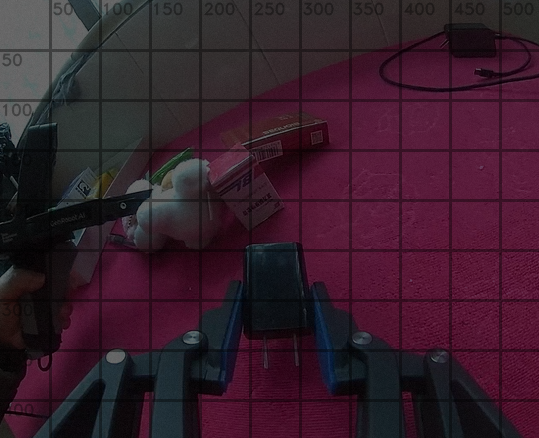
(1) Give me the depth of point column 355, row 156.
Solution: roughly 19.1 cm
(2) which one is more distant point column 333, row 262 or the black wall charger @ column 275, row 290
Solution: point column 333, row 262
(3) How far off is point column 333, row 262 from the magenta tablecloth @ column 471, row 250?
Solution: roughly 7.7 cm
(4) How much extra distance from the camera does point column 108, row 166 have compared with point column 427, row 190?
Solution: roughly 35.9 cm
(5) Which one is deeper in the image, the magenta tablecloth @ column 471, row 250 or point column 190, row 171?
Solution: point column 190, row 171
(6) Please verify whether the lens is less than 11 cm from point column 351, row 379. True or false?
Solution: true
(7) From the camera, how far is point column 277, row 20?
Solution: roughly 31.5 cm
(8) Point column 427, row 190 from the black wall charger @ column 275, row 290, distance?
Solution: roughly 11.0 cm
